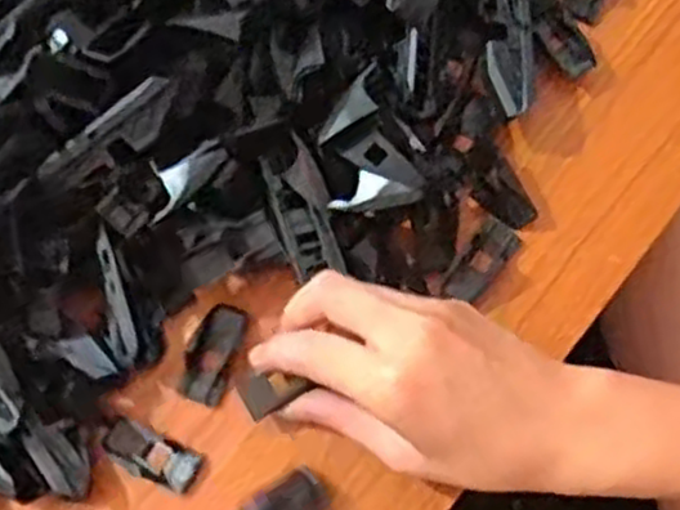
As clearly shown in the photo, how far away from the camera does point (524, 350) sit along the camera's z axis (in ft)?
1.130

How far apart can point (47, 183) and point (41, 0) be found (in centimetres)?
7.1

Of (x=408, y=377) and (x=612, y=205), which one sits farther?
(x=612, y=205)

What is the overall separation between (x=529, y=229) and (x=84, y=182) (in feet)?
0.621

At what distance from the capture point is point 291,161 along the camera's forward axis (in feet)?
1.270

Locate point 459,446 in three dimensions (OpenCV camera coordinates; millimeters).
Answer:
(44, 70, 327)

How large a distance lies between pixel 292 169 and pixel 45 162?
9.8 cm

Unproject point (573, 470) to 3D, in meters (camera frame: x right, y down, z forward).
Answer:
(0.087, 0.080, 0.327)

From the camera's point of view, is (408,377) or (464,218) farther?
(464,218)

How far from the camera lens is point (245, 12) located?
371mm

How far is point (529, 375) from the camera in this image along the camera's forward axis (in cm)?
33.3

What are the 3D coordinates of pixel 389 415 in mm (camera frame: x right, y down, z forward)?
(18, 58, 325)

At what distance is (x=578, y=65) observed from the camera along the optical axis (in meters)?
0.401

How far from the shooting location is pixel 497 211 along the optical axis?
0.393 metres

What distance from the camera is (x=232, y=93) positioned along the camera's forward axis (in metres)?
0.375

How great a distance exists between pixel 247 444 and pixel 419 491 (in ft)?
0.244

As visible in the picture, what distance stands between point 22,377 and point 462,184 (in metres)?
0.197

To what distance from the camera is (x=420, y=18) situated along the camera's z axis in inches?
15.20

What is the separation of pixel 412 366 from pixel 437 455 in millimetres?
37

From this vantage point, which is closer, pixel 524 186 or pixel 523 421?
pixel 523 421

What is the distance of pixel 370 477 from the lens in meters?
0.376
